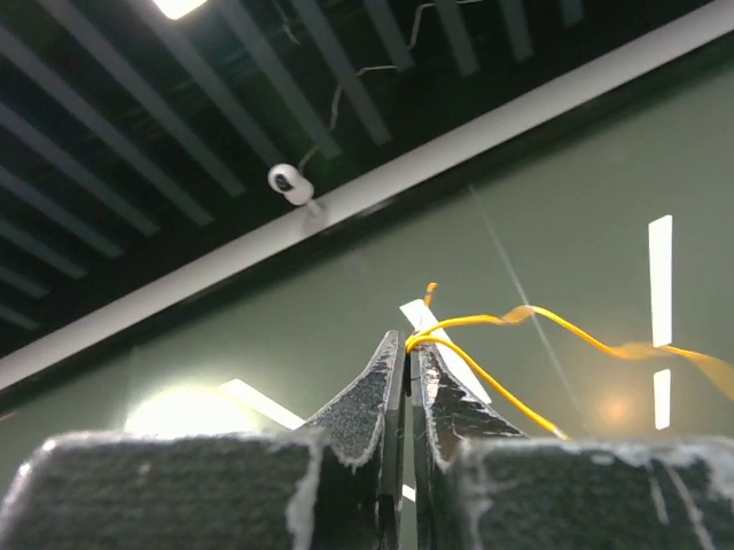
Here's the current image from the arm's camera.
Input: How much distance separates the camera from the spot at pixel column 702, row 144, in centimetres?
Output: Approx. 111.8 centimetres
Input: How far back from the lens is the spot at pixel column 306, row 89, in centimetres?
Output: Approx. 161.2 centimetres
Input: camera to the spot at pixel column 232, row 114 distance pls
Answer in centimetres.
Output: Approx. 162.8 centimetres
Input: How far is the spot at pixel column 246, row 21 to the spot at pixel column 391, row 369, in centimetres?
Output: Approx. 154.2 centimetres
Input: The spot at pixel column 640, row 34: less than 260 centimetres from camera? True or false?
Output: True
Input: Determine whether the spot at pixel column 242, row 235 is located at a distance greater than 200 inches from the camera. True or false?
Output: False
